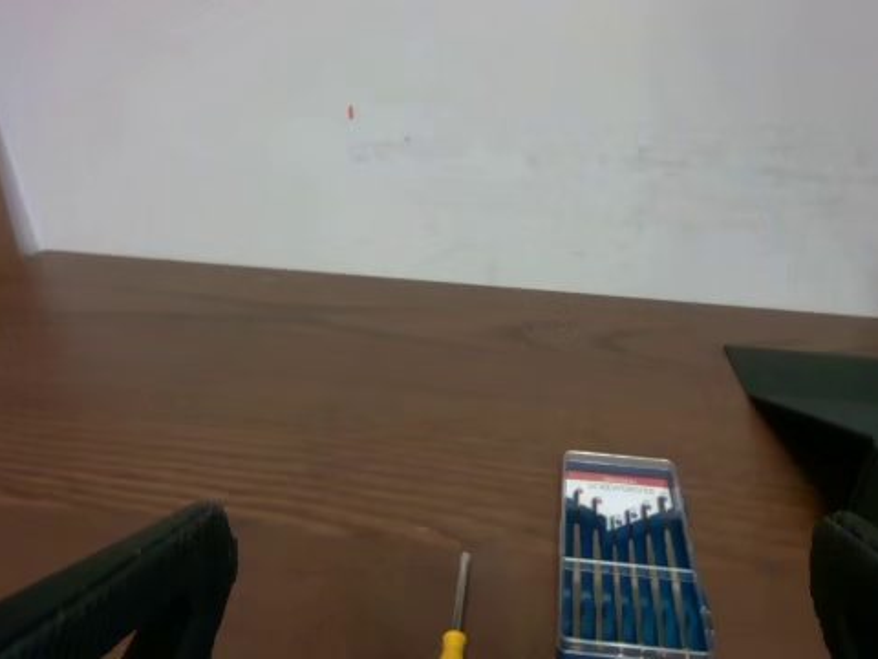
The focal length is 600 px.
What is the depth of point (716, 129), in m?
0.542
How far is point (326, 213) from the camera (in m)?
0.613
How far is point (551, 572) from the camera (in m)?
0.312
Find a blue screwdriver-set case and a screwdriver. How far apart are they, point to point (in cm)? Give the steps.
Blue screwdriver-set case: pixel (633, 603), depth ≈ 28.1 cm
Screwdriver: pixel (458, 625), depth ≈ 28.0 cm
Offset in the image plane ≈ 8.4 cm
Depth offset = 28.1 - 28.0 = 0.1 cm
Straight-line distance = √(offset in the image plane² + depth offset²) = √(8.4² + 0.1²) = 8.4 cm
